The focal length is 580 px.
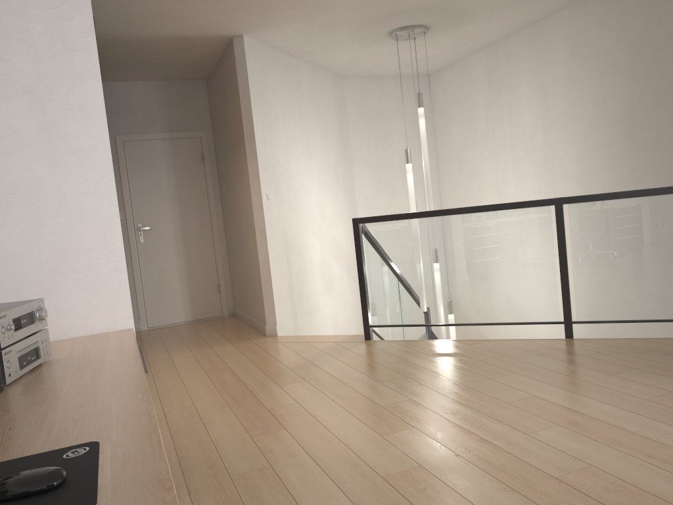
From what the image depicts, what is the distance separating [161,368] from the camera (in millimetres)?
4557

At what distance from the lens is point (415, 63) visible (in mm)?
6877

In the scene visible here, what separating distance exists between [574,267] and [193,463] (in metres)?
2.86

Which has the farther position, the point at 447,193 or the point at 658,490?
the point at 447,193

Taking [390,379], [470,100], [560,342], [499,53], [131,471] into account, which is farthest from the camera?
[470,100]

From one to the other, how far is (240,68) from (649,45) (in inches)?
133

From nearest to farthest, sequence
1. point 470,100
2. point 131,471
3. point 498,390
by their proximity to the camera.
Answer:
1. point 131,471
2. point 498,390
3. point 470,100

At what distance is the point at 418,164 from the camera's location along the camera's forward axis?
7.60 meters

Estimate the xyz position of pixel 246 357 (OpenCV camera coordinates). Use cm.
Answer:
(-71, 83, 463)

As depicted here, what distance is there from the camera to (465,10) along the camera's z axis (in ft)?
16.8

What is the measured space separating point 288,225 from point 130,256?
194 centimetres

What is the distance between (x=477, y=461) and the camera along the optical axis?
7.80 ft

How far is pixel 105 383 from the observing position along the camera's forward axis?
131cm

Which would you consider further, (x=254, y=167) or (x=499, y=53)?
(x=499, y=53)

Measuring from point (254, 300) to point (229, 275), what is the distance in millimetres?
1127

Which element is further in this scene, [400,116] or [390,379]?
[400,116]

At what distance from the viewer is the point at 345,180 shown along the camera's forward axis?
23.1ft

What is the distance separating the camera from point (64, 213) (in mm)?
1941

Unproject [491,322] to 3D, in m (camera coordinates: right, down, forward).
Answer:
(1.16, 0.52, 4.37)

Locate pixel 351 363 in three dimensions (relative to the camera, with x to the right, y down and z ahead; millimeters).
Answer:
(109, 780, 4105)

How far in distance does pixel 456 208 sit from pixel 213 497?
279 cm

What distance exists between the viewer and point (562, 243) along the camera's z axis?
409cm

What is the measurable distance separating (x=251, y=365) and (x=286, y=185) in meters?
2.00
